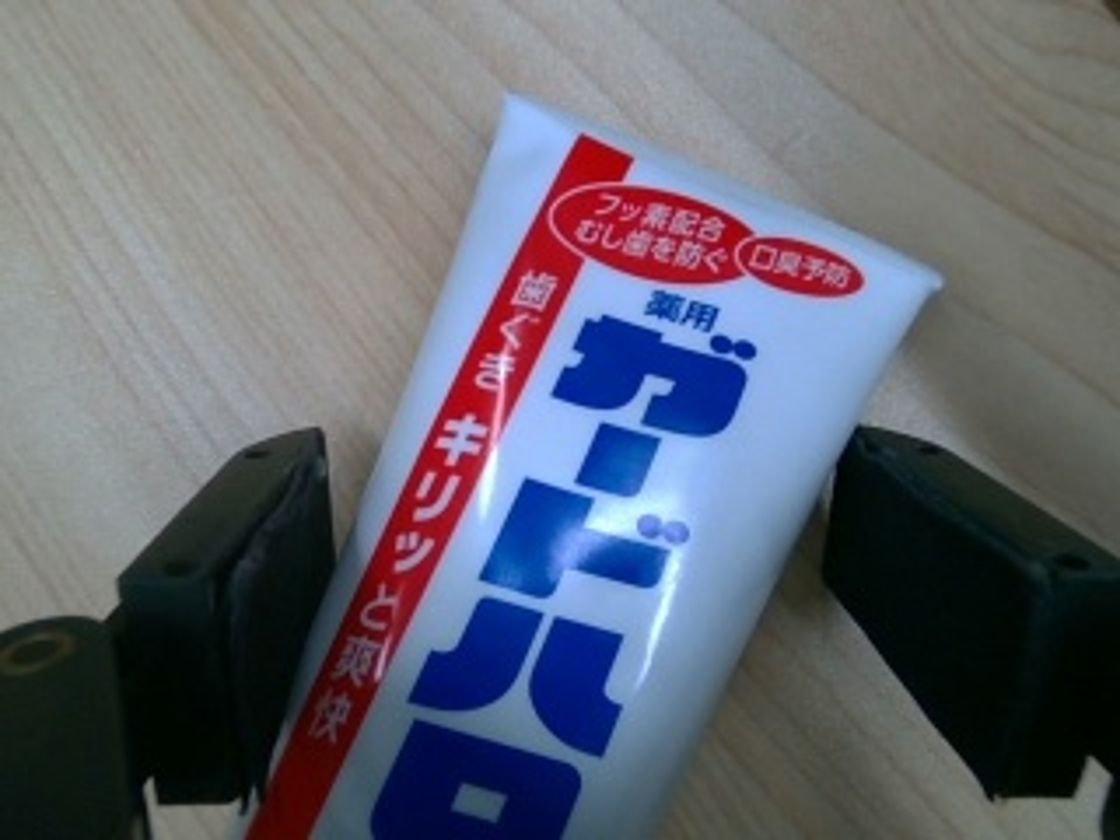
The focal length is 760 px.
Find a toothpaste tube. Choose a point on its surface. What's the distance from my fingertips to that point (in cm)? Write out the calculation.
Where the fingertips would meet: pixel (577, 464), depth ≈ 11.2 cm
Toothpaste tube: pixel (670, 323), depth ≈ 8.9 cm
Ahead = object depth - fingertip depth = 8.9 - 11.2 = -2.3 cm
Right of the fingertips ≈ 0.9 cm
Down from the fingertips ≈ -1.8 cm
Straight-line distance = sqrt(ahead^2 + right^2 + down^2) = sqrt((-2.3)^2 + 0.9^2 + (-1.8)^2) = 3.1 cm
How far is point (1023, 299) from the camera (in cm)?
10.8
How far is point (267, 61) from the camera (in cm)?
11.3
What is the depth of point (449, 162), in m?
0.111
